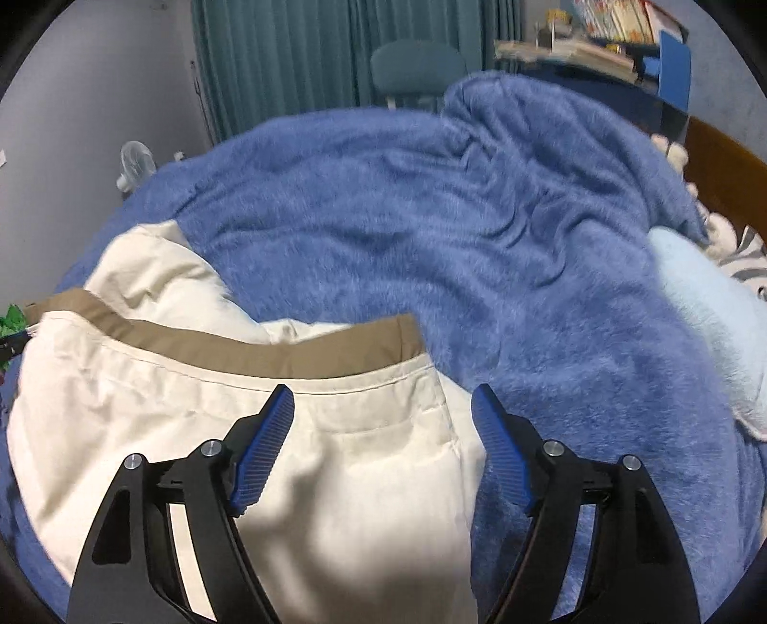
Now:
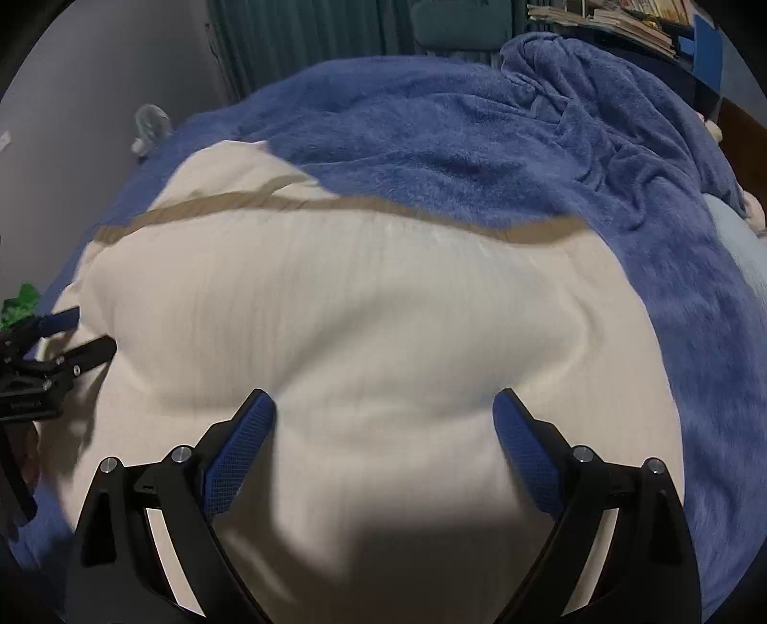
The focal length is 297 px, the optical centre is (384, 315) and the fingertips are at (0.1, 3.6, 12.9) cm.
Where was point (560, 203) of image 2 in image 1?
[445, 270]
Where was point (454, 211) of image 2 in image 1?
[343, 284]
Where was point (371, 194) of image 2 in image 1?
[276, 266]
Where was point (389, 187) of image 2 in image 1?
[293, 260]
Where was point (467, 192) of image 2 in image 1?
[360, 262]
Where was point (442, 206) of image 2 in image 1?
[333, 278]
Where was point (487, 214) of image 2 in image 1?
[371, 286]
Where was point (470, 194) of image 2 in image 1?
[363, 264]
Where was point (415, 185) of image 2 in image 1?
[313, 257]
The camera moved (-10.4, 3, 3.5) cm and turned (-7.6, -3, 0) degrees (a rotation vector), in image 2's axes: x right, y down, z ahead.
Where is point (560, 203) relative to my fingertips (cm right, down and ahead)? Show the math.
Same point in image 1: (445, 270)
Lens distortion: too large to triangulate
Depth ~ 25.4 cm
Right of the camera ~ 18.3 cm
Down from the camera ~ -11.7 cm
From the fingertips = (right, down, depth) - fingertips = (18.3, -11.7, 25.4) - (0.1, 3.6, 12.9) = (18.2, -15.3, 12.5) cm
If I closed now, would that point be between the fingertips? no
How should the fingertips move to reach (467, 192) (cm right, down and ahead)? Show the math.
Same point in image 1: (360, 262)
Lens distortion: too large to triangulate
Depth ~ 30.4 cm
Right of the camera ~ 9.3 cm
Down from the camera ~ -13.8 cm
From the fingertips = (right, down, depth) - fingertips = (9.3, -13.8, 30.4) - (0.1, 3.6, 12.9) = (9.2, -17.4, 17.5) cm
If I closed now, would that point be between the fingertips? no
